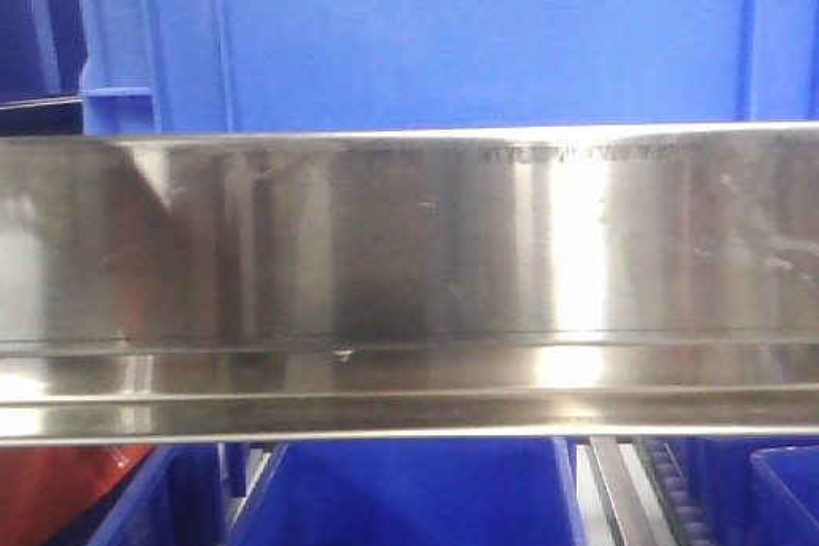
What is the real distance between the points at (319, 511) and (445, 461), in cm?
16.4
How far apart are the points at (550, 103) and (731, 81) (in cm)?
6.9
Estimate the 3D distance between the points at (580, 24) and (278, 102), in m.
0.117
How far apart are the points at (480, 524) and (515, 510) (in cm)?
4.4
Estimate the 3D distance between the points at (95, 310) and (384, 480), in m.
0.691
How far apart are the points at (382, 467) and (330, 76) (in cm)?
67.2
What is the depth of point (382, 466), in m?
0.900
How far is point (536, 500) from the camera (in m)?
0.904
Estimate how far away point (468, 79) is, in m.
0.294
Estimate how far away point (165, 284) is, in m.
0.246
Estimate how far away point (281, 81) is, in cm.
29.6
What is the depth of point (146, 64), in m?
0.295
